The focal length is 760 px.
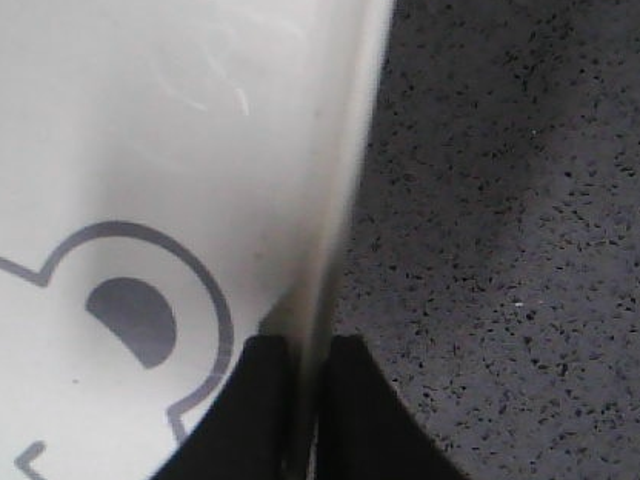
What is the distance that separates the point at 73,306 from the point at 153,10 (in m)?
0.065

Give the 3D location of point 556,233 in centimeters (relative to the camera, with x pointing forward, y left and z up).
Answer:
(26.2, -8.1, 0.2)

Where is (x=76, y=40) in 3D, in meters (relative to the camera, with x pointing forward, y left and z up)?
(0.143, 0.047, 0.038)

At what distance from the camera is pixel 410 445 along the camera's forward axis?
86 millimetres

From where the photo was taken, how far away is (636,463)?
0.258 meters

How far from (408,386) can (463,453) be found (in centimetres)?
2.9

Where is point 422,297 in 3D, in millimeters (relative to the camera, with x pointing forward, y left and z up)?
(268, -36, -20)

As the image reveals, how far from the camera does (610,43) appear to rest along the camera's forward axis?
25.9 centimetres

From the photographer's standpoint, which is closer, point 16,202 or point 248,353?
point 248,353

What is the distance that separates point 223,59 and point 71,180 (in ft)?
0.146

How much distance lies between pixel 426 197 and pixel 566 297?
0.058 meters

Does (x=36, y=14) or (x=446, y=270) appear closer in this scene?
(x=36, y=14)

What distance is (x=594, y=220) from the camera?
0.260 meters

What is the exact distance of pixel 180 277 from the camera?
0.151m

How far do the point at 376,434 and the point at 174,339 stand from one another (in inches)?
2.94

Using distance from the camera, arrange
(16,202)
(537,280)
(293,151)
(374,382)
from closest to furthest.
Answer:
1. (374,382)
2. (293,151)
3. (16,202)
4. (537,280)

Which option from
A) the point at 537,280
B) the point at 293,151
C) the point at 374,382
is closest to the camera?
the point at 374,382

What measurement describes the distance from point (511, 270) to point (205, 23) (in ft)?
0.556

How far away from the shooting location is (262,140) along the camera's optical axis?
0.136 meters

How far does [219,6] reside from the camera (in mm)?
122

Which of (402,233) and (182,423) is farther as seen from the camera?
(402,233)

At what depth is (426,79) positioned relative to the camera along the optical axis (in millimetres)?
268

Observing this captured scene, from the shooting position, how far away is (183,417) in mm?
157
